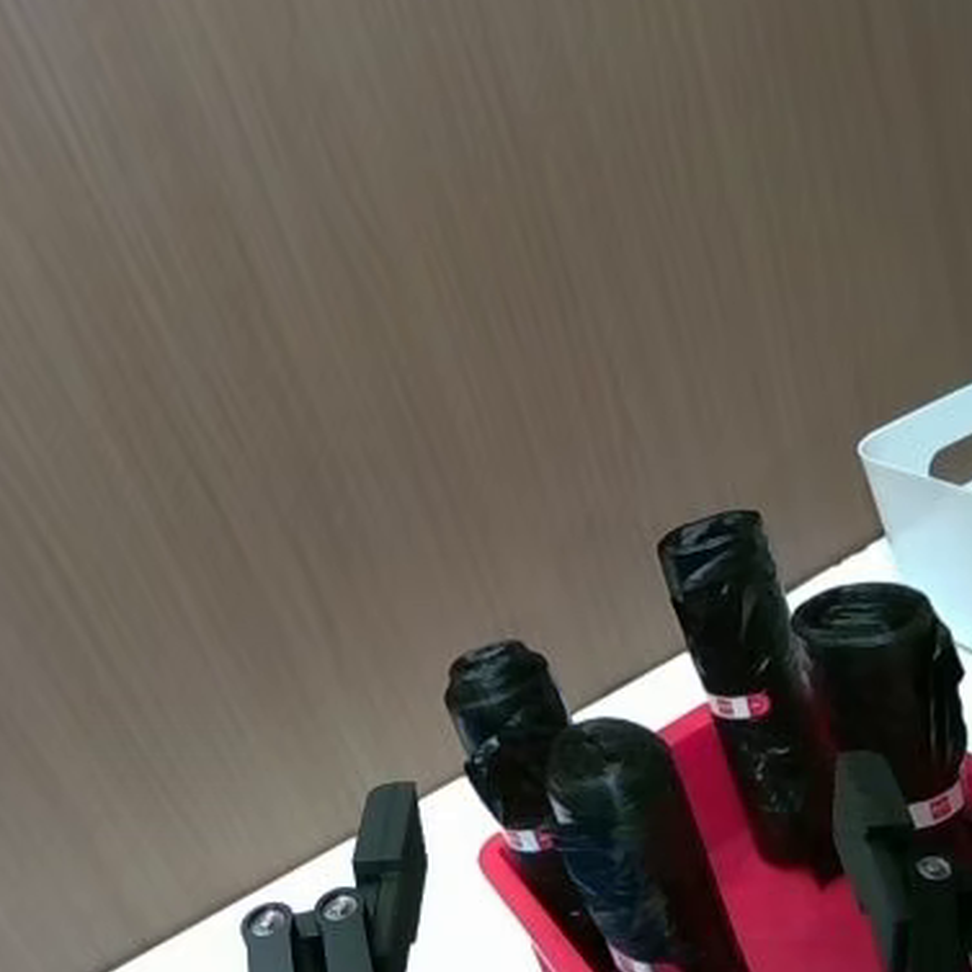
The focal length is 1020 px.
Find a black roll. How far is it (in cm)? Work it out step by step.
Location: (630, 844)
Opposite edges: (580, 896), (704, 852)
Size in the image = sqrt((704 - 580)**2 + (896 - 852)**2) = 132 px
Real size ~ 4.0 cm
Distance = focal length * real size / size in the image = 1020 * 4.0 / 132 = 30.9 cm
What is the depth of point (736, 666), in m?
0.424
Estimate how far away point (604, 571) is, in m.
0.633
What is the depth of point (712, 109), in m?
0.606
